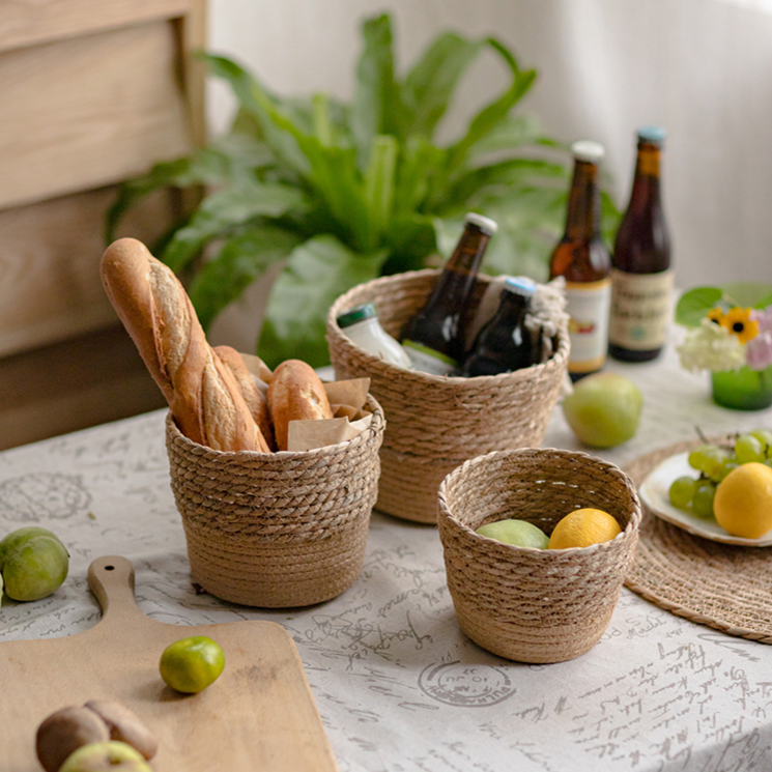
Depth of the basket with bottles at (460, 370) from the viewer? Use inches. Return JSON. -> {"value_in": 49.3}
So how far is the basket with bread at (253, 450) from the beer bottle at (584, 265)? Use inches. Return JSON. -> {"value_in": 19.8}
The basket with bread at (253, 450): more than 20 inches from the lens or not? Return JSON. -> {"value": true}
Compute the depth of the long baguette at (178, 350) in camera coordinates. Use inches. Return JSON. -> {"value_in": 41.1}
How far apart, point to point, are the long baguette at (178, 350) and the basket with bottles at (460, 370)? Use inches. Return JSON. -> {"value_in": 12.1}
